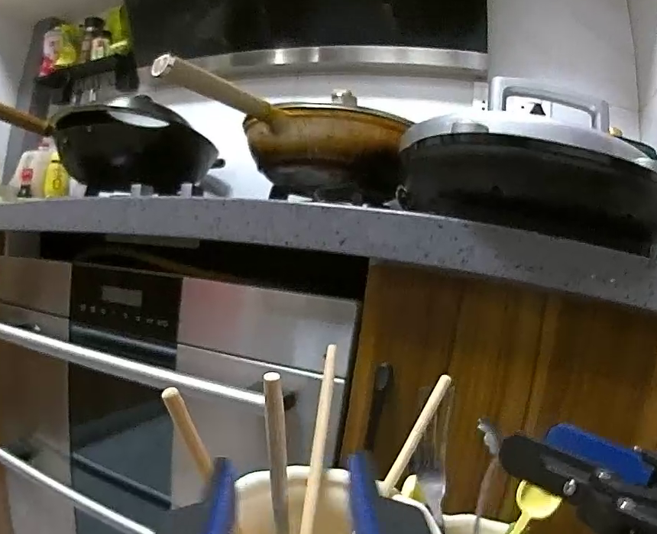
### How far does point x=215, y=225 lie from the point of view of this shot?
46 cm

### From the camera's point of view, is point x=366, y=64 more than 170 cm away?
no

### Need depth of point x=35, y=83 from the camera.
126 cm

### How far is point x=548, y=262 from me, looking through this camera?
36 cm

